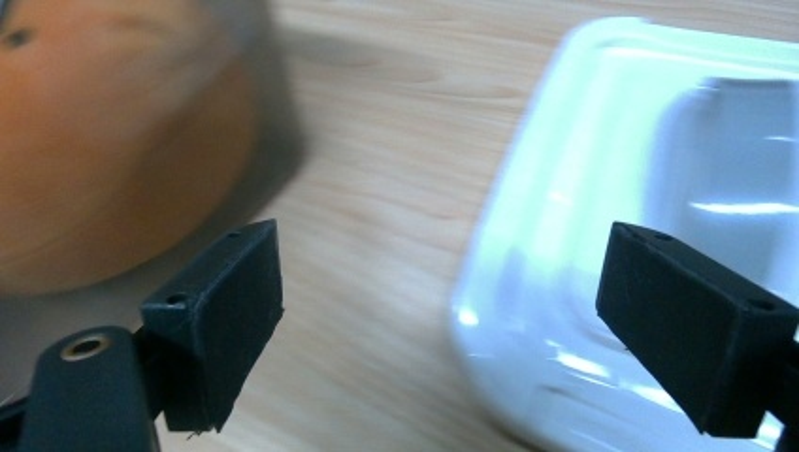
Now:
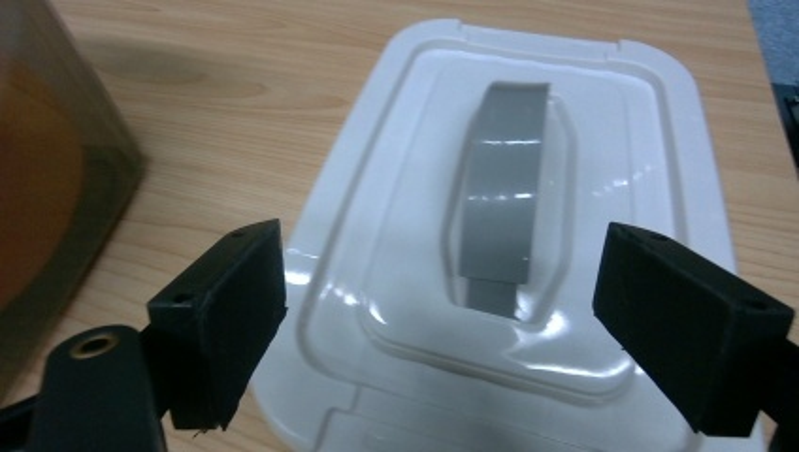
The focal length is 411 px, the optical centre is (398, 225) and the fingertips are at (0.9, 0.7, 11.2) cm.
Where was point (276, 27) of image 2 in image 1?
[443, 19]
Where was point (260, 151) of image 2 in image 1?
[437, 134]
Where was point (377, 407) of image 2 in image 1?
[586, 391]
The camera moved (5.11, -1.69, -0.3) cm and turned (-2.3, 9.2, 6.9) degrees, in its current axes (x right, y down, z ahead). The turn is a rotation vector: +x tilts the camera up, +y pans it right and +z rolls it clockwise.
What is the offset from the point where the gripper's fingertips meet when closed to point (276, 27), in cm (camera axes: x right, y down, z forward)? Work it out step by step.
Match in image 1: (443, 19)
Lens distortion: small
Corrected for the turn = (443, 19) rotated by (2.3, -9.2, -6.9) degrees = (351, -2)
Shift in x = 351 - 276 = 75 px
Pixels from centre = 351 - 398 = -47 px
Depth = (focal length * move right - pixels from centre * move ahead) / shift = (411 * 5.11 - (-47) * (-0.3)) / 75 = (2100.21 - 14.1) / 75 = 2086.11 / 75 = 27.8 cm
Right of the camera ≈ -8.4 cm
Down from the camera ≈ -13.6 cm
Offset = (right, down, depth) - fingertips = (-8.4, -13.6, 27.8) - (0.9, 0.7, 11.2) = (-9.3, -14.3, 16.6) cm
Is that point where the fingertips would close? no
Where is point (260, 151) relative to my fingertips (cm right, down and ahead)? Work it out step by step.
Match in image 1: (437, 134)
Lens distortion: small
Corrected for the turn = (437, 134) rotated by (2.3, -9.2, -6.9) degrees = (359, 116)
Shift in x = 359 - 260 = 99 px
Pixels from centre = 359 - 398 = -39 px
Depth = (focal length * move right - pixels from centre * move ahead) / shift = (411 * 5.11 - (-39) * (-0.3)) / 99 = (2100.21 - 11.7) / 99 = 2088.51 / 99 = 21.1 cm
Right of the camera = (x - centre x) * depth / focal length = (260 - 398) * 21.1 / 411 = -7.1 cm
Down from the camera = (y - centre y) * depth / focal length = (151 - 225) * 21.1 / 411 = -3.8 cm
Offset = (right, down, depth) - fingertips = (-7.1, -3.8, 21.1) - (0.9, 0.7, 11.2) = (-8.0, -4.5, 9.9) cm
Is that point where the fingertips would close? no
